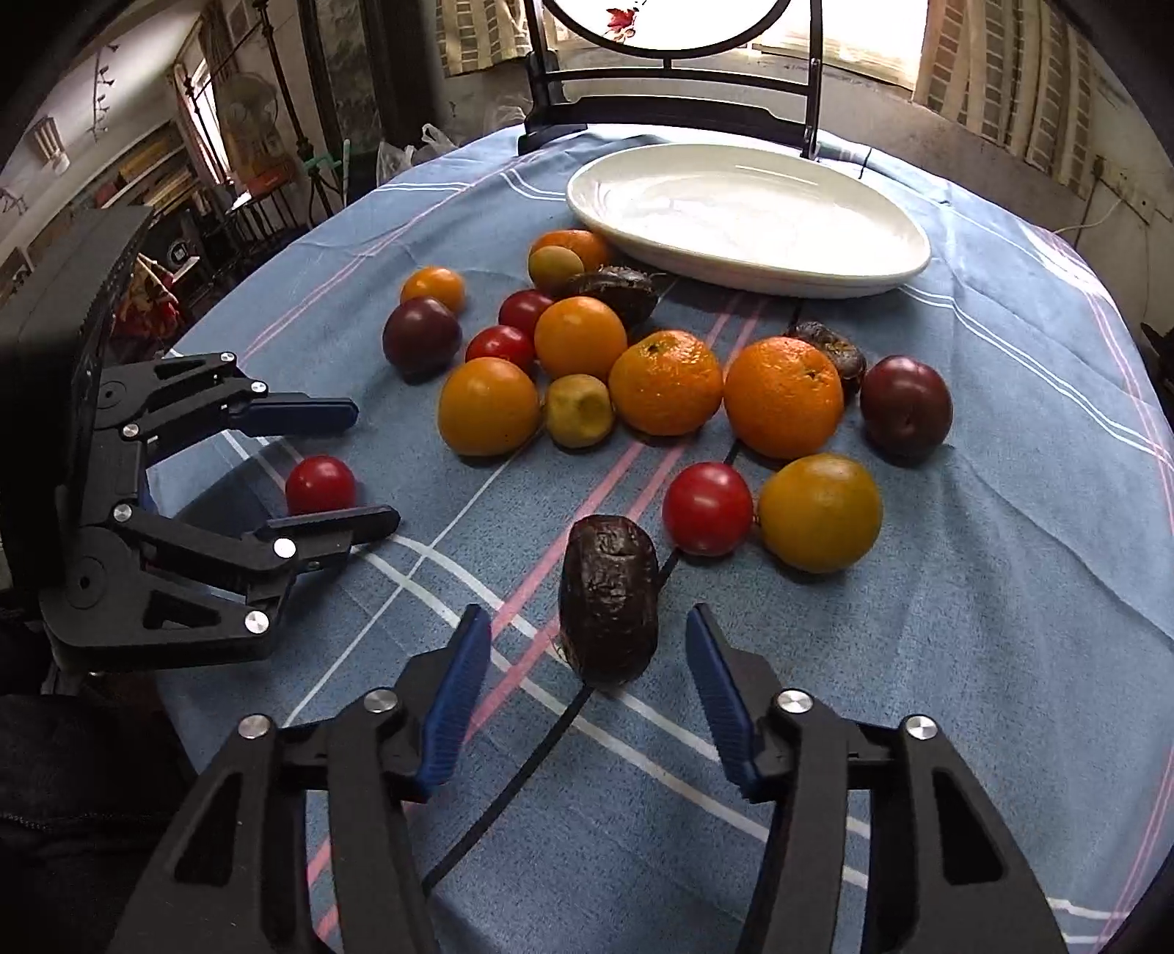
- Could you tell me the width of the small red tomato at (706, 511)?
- ~0.028m
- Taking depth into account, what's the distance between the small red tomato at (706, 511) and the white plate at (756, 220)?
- ~0.260m
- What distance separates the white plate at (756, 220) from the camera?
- ~0.265m
